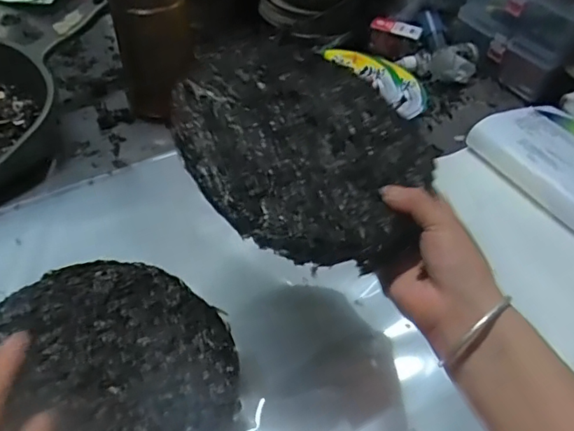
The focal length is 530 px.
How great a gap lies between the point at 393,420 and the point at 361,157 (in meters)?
0.31

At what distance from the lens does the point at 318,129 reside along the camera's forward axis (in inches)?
15.54

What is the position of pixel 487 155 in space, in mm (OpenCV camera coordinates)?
(245, -73, 653)

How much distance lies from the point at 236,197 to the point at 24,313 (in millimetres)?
209

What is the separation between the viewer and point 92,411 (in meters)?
0.36

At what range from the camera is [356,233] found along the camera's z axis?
350mm

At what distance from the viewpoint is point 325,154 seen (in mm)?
383

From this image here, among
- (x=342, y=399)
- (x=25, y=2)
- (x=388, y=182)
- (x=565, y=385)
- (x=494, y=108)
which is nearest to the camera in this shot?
(x=565, y=385)

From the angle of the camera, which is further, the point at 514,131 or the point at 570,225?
the point at 514,131

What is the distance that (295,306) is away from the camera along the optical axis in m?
0.59

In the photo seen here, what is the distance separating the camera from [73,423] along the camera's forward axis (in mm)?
360

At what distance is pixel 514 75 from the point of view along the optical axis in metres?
0.75

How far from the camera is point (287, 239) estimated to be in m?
0.33

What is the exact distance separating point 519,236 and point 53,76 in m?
0.57

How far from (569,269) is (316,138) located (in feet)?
1.11

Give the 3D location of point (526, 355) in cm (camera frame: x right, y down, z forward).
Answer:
(14.3, 8.4, 32.0)

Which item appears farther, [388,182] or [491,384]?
[388,182]

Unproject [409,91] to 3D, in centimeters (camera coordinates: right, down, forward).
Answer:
(15.5, -15.7, 67.3)

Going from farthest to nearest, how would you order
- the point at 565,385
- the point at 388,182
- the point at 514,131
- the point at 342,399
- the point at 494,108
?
1. the point at 494,108
2. the point at 514,131
3. the point at 342,399
4. the point at 388,182
5. the point at 565,385

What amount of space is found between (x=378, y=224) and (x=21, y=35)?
68.6 cm

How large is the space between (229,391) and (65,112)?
1.409 ft

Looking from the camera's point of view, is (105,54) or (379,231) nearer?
(379,231)

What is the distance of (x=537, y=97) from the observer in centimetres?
74.1
